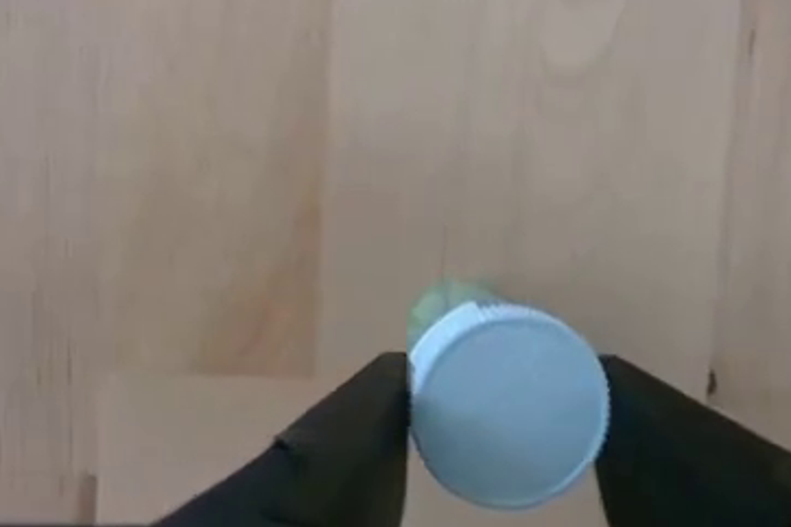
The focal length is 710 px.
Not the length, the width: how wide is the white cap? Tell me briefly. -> 1.0 inches or so.
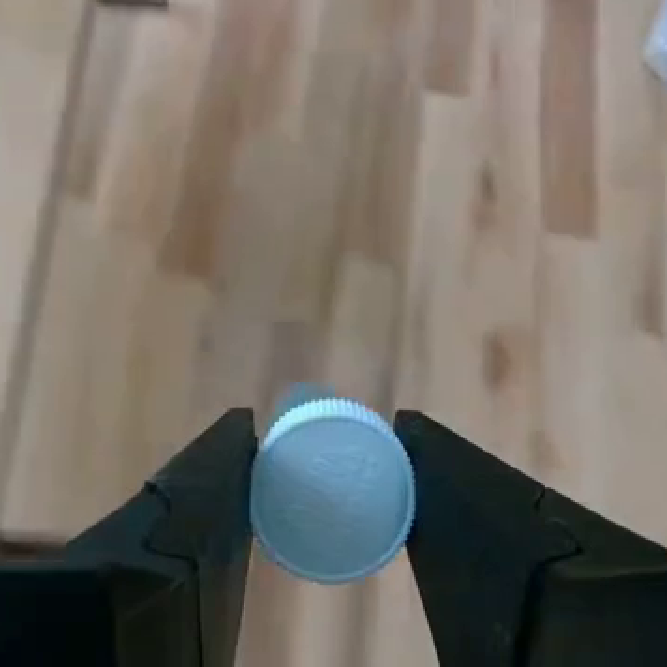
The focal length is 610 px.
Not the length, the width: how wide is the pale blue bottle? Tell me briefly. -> 0.9 inches or so.
